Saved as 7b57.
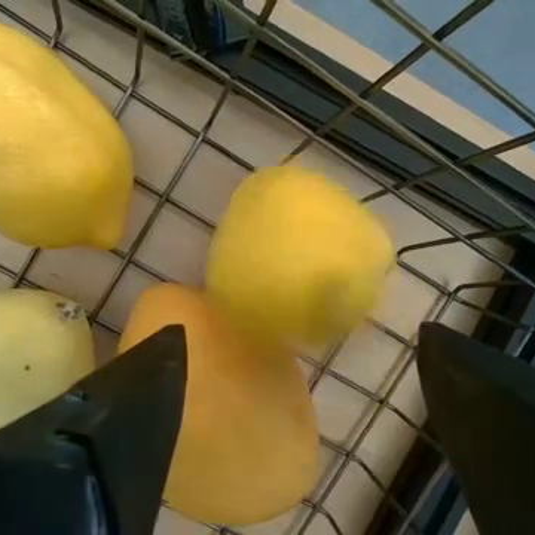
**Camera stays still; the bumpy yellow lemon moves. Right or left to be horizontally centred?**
Right.

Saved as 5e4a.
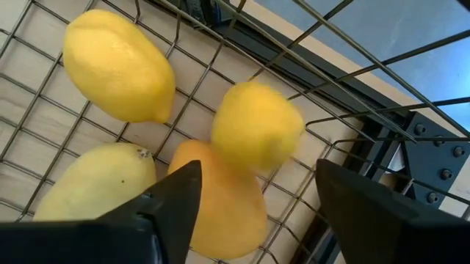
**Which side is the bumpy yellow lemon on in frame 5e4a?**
Left.

